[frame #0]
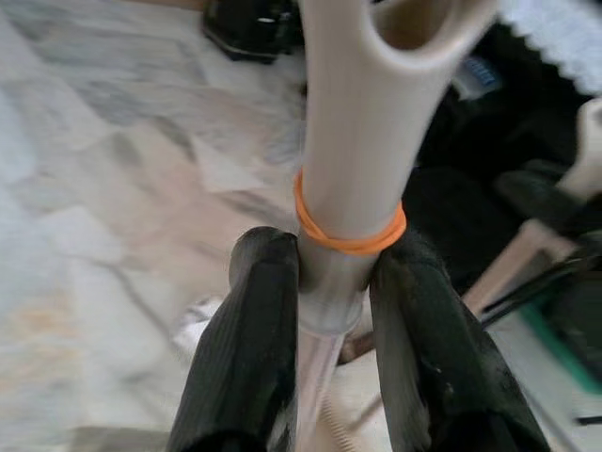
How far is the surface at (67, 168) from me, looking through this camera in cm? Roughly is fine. 92 cm.
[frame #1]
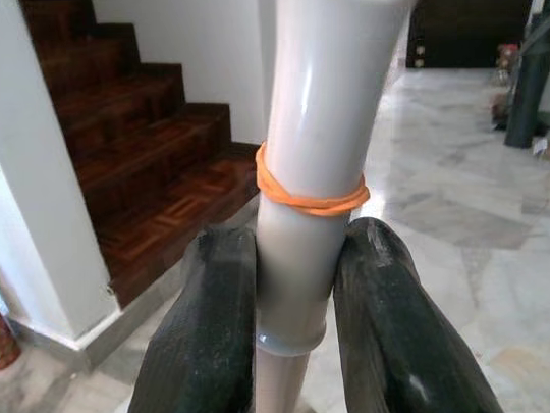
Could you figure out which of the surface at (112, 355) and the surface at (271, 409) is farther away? The surface at (112, 355).
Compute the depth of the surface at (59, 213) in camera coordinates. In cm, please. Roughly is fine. 88 cm.
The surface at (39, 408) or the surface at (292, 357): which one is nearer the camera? The surface at (292, 357).
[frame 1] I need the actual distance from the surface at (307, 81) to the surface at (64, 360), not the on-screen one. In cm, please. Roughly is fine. 119 cm.
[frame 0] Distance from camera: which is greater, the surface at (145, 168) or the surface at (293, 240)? The surface at (145, 168).
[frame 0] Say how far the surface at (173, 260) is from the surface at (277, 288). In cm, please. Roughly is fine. 88 cm.
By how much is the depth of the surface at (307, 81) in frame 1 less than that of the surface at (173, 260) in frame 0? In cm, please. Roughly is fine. 82 cm.
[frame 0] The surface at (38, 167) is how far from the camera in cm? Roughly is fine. 89 cm.
